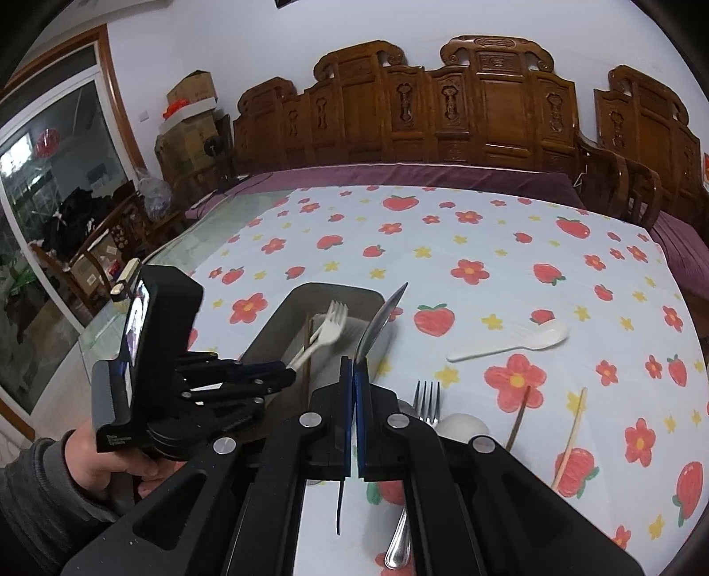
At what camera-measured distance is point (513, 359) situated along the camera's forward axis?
0.830 feet

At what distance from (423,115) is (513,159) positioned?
0.45 metres

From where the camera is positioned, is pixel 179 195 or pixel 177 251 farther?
pixel 179 195

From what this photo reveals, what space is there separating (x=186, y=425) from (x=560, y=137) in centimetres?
137.8

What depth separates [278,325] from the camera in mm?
312

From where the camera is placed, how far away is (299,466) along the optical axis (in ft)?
0.21

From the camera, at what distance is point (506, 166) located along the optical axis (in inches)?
37.35

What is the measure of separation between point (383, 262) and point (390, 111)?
1087 millimetres

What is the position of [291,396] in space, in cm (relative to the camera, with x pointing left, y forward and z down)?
(6.6, 27.6, 10.5)

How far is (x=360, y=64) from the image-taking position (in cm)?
100.1

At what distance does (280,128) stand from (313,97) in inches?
12.48

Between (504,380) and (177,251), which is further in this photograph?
(177,251)

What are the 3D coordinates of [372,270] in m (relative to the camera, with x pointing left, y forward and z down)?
(-0.030, 0.414, -0.044)

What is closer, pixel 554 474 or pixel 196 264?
pixel 554 474

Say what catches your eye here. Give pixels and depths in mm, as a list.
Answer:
- metal spoon (377, 324): 145 mm

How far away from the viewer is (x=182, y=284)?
12.4cm

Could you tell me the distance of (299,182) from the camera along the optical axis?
4.083 ft

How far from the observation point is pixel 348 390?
0.316 ft
